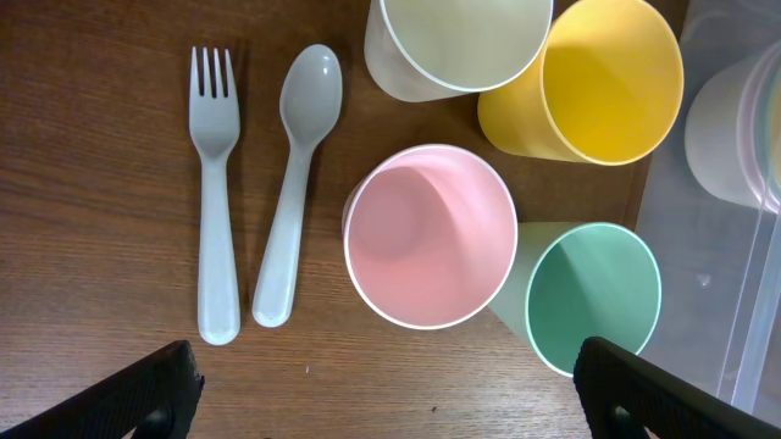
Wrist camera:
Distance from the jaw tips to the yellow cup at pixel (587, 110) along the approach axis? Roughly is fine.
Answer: Roughly 16 cm.
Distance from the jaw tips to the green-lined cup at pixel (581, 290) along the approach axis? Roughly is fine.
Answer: Roughly 12 cm.
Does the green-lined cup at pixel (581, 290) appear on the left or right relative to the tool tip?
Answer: Right for the green-lined cup at pixel (581, 290).
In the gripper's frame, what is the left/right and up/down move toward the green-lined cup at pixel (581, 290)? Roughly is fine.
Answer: Move 11 cm to the right and 7 cm down.
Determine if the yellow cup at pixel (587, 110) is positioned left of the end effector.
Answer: Nope.
